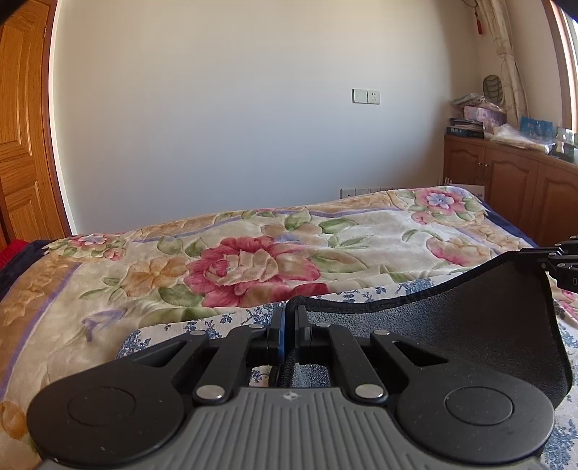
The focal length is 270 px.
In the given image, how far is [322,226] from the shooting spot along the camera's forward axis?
641mm

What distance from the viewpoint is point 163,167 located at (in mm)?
1260

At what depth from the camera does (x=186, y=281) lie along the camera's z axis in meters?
0.467

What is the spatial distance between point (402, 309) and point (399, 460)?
168 millimetres

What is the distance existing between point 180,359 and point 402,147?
1.626 m

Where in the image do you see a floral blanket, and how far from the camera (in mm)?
[253,260], 526 mm

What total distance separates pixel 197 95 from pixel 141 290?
1.113 meters

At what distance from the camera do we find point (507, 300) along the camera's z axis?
17.7 cm

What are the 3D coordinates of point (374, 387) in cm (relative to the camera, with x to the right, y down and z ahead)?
(2.1, 3.5, 6.1)

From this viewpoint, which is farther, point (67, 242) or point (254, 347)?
point (67, 242)

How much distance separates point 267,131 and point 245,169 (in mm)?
228

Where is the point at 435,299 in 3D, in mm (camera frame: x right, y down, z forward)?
(118, 41, 198)

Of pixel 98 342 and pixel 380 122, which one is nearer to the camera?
pixel 98 342

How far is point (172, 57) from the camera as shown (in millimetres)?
1008

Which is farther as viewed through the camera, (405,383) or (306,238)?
(306,238)

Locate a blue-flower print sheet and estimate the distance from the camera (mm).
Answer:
(249, 314), 344 mm

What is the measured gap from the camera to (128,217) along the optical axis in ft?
4.383

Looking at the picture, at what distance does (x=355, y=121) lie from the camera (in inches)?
51.65

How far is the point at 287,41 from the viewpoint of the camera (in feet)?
3.525
